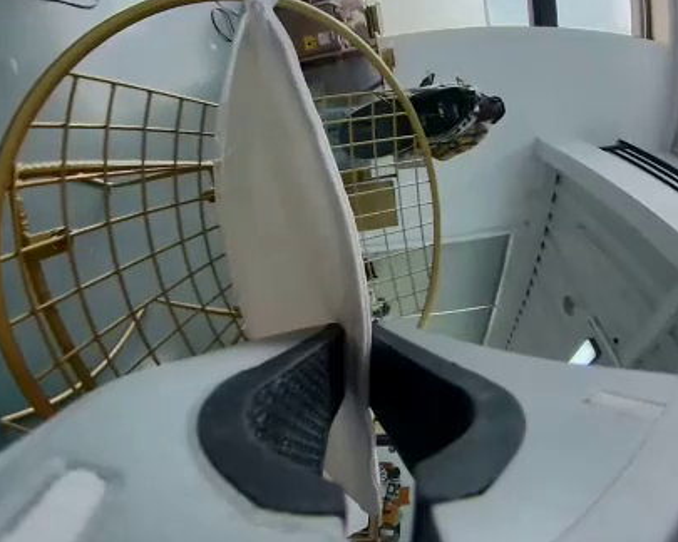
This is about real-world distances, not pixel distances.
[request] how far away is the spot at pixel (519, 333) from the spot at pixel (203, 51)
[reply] In the real scene, the spot at pixel (203, 51) and the spot at pixel (519, 333) are separated by 4.92m, point to point.
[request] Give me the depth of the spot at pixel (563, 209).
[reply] The distance between the camera and the spot at pixel (563, 209) comes out to 2.12m.
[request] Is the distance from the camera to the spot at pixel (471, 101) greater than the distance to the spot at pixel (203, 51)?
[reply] yes
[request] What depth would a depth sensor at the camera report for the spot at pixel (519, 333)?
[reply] Seen from the camera, the spot at pixel (519, 333) lies at a depth of 3.64m.
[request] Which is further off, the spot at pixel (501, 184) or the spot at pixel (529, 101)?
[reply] Comparing how far the spot at pixel (501, 184) and the spot at pixel (529, 101) are from the camera, the farther is the spot at pixel (501, 184).
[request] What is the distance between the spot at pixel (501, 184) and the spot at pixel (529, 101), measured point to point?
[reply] The segment joining the spot at pixel (501, 184) and the spot at pixel (529, 101) has a length of 0.93m.
